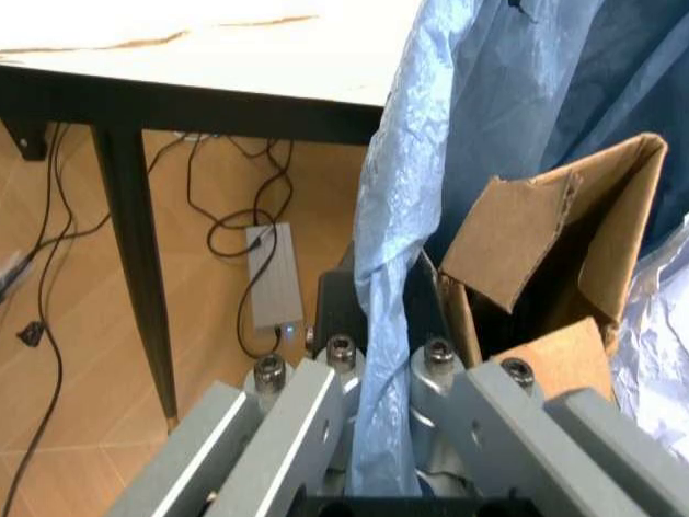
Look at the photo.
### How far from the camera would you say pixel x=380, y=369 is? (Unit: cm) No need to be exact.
9 centimetres

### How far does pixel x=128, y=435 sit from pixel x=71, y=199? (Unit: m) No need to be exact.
0.60 metres

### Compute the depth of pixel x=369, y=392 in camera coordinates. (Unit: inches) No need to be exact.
4 inches

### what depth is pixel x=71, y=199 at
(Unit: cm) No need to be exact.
107 centimetres

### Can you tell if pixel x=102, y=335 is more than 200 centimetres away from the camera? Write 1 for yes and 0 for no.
0

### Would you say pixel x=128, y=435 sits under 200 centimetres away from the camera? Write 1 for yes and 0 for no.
1

